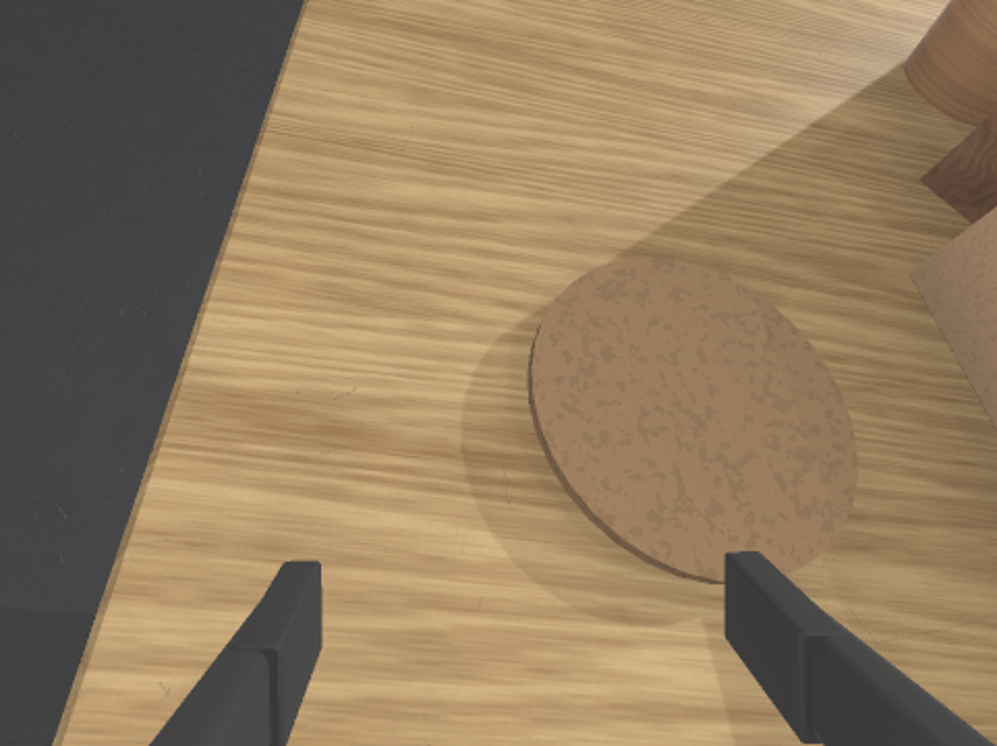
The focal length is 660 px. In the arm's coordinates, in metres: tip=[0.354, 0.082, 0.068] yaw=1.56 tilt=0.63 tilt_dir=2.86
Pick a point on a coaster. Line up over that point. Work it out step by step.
Coaster: at (691, 419)
Where the gripper would land if it went straight down: (484, 623)
Offset right in the image ~ 0.053 m
Offset up in the image ~ 0.045 m
Image right, in the arm's axes = (cos(yaw), sin(yaw)) = (cos(1.56), sin(1.56)) = (0.011, 1.000)
Image up, in the arm's axes = (-sin(yaw), cos(yaw)) = (-1.000, 0.011)
Move = offset right * image right + offset up * image up = 0.053 * (0.011, 1.000) + 0.045 * (-1.000, 0.011) = (-0.044, 0.053) m
New position = tip + move = (0.354, 0.082) + (-0.044, 0.053) = (0.310, 0.135) m
Length of the move = sqrt((-0.044)**2 + 0.053**2) = 0.069 m
Lined up before moving (within 0.02 m)? 0.069 >= 0.02, so no
